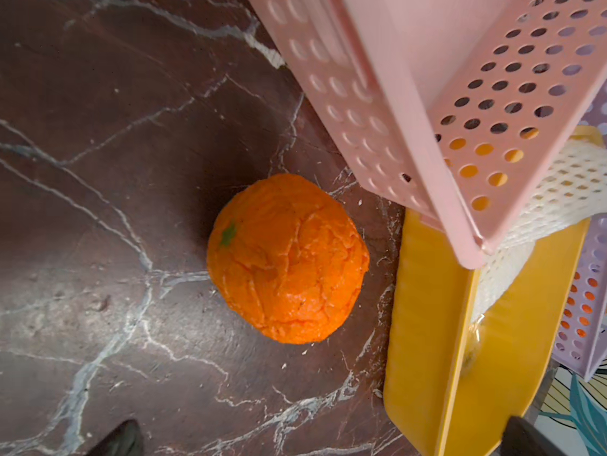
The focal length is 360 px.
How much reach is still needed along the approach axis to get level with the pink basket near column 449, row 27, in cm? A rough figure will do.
19 cm.

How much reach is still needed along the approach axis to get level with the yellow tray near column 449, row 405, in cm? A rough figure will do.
9 cm.

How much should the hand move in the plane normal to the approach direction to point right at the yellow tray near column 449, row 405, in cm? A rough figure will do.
8 cm right, 10 cm down.

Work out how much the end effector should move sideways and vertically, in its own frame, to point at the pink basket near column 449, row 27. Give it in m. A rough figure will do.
0.08 m right, 0.09 m up.

